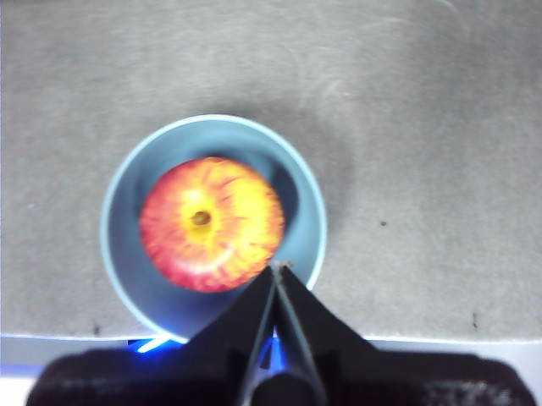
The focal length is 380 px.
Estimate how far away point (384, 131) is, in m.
0.241
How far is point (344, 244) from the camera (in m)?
0.244
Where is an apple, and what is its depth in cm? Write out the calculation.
Location: (212, 217)
Endpoints: (161, 273), (259, 175)
Span in the image = sqrt((259 - 161)**2 + (273 - 175)**2) = 139 px
Real span ~ 7.1 cm
Distance from the camera = focal length * real span / span in the image = 380 * 7.1 / 139 = 19.4 cm
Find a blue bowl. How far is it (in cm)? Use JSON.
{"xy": [174, 310], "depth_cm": 21.3}
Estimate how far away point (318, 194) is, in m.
0.189
